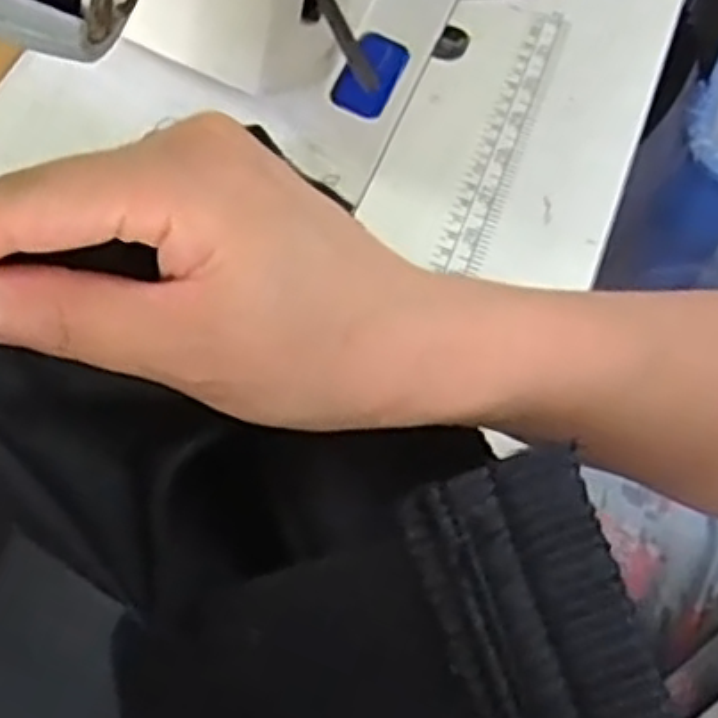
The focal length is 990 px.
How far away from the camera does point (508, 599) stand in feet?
0.797

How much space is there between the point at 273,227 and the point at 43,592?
9.5 cm

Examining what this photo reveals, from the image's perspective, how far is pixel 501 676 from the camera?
0.798ft

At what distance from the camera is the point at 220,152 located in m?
0.213

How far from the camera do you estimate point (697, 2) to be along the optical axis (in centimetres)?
55.6

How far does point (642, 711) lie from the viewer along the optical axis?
0.773 feet

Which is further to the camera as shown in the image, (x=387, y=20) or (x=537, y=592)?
(x=387, y=20)

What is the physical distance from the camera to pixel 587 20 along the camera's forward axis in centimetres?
53.4

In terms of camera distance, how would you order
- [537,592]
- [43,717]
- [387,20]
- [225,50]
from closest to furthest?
[43,717] < [537,592] < [225,50] < [387,20]

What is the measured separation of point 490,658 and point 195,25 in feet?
1.057

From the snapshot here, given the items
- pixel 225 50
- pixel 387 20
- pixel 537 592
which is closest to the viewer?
pixel 537 592

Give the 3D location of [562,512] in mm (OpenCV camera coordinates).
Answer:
(48, 36, 243)

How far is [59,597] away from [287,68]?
307 millimetres

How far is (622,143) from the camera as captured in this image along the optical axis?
499 mm

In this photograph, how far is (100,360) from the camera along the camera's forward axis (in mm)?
231

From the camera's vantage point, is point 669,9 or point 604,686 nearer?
point 604,686

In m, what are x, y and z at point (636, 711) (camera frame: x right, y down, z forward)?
(0.063, 0.079, 0.236)

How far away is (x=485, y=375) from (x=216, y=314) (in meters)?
0.074

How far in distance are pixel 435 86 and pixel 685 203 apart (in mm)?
335

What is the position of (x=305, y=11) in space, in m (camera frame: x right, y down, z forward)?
(-0.024, -0.157, 0.433)

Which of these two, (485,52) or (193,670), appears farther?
(485,52)

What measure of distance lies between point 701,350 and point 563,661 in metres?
0.109

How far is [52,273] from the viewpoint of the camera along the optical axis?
22.3 centimetres
